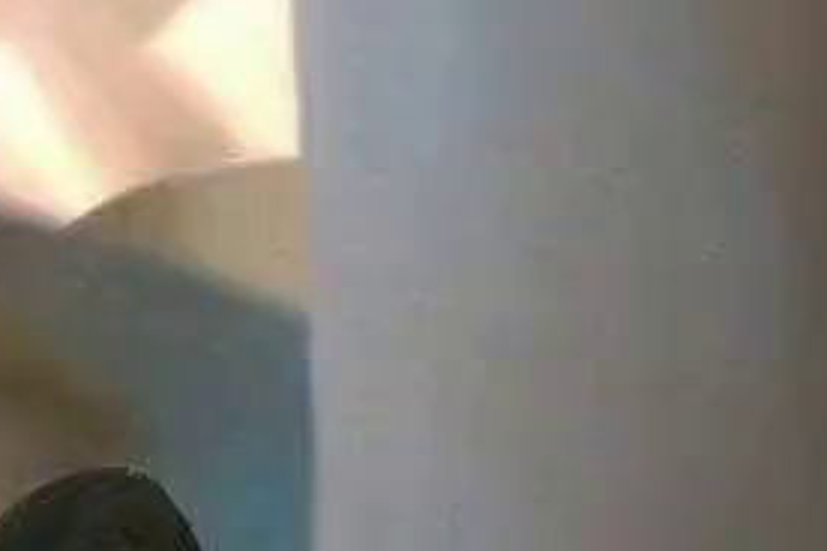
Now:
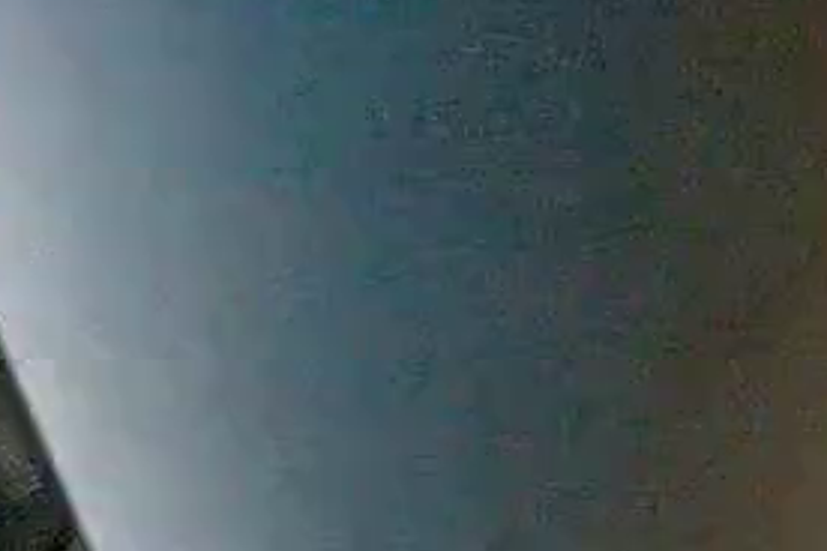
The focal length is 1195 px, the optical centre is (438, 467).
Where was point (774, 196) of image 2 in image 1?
moved
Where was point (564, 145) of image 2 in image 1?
moved
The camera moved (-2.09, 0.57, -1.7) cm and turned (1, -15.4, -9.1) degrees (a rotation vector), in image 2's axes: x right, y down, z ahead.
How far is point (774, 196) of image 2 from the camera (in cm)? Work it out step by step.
In image 1: it moved, so can't triangulate
Depth ≈ 3.7 cm
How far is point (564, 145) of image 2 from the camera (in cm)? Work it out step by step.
In image 1: it moved, so can't triangulate
Depth ≈ 3.6 cm
